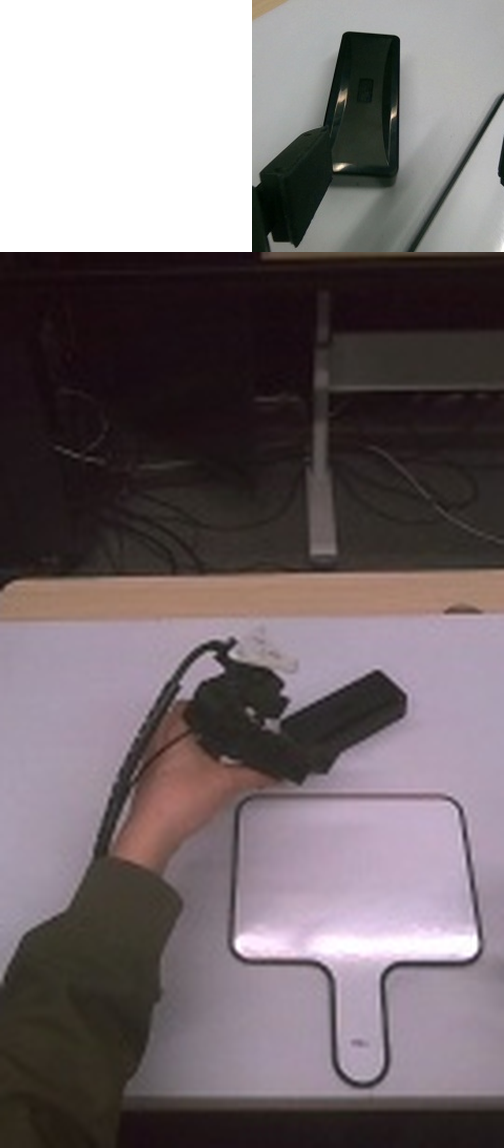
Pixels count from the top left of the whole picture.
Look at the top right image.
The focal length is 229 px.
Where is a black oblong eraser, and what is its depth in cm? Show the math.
Location: (367, 105)
Endpoints: (328, 104), (398, 105)
Apparent span = sqrt((398 - 328)**2 + (105 - 104)**2) = 70 px
Physical span ~ 4.9 cm
Depth = focal length * physical span / apparent span = 229 * 4.9 / 70 = 16.0 cm
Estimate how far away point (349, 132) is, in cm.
15.0
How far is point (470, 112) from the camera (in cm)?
19.7
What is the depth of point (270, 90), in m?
0.191
